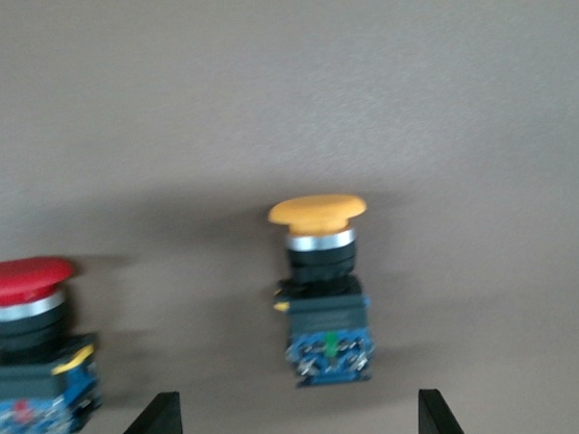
Operator: How far should the hand move laterally to line up with the yellow button near [325, 213], in inches? Format: JSON Positive means left.
Robot: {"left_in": -0.4}
Operator: How far forward is the yellow button near [325, 213], measured from the fingertips along where the gripper points, in inches? Format: JSON
Robot: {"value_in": 0.6}
Operator: Do the fingers need to come up or go down in the wrist cam's view to aim at the yellow button near [325, 213]? Format: JSON
Robot: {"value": "up"}
